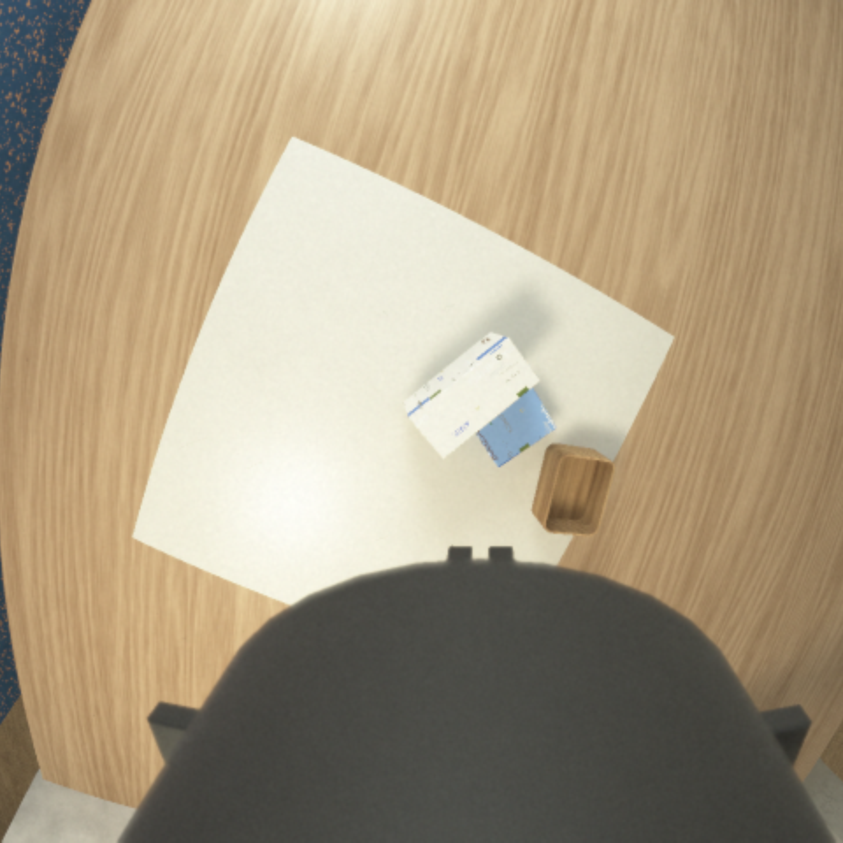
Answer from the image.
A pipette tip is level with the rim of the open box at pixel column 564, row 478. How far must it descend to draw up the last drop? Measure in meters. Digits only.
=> 0.03
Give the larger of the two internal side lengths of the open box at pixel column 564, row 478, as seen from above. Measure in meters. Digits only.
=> 0.06
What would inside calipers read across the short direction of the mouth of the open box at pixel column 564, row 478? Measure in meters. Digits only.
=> 0.05
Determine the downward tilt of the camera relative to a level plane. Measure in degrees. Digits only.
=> 76
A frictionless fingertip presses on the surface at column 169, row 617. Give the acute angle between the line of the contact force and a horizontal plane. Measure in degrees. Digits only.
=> 90
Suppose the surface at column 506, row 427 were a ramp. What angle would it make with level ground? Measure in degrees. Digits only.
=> 0
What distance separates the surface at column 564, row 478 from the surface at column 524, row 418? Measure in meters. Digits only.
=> 0.07
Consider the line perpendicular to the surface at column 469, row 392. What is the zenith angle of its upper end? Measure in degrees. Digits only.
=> 0
